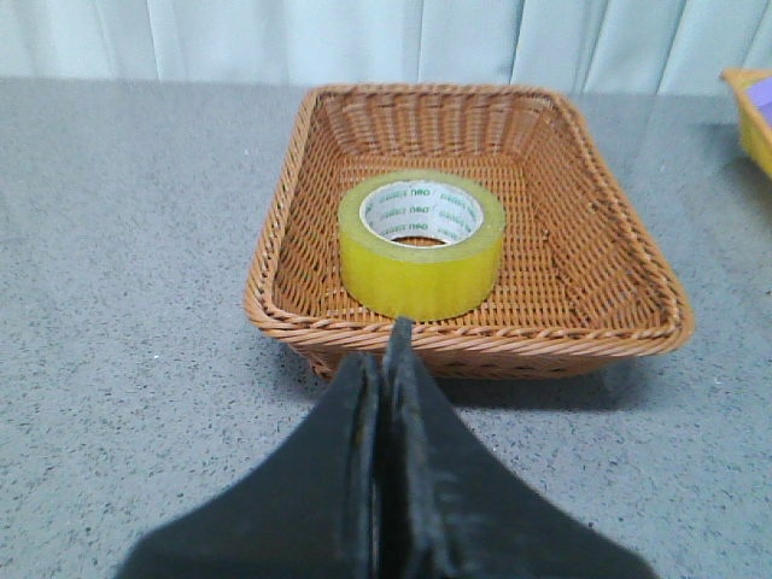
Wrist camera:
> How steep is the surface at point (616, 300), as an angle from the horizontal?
62°
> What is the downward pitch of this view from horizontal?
40°
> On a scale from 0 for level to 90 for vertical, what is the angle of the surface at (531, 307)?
3°
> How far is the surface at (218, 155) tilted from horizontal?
0°
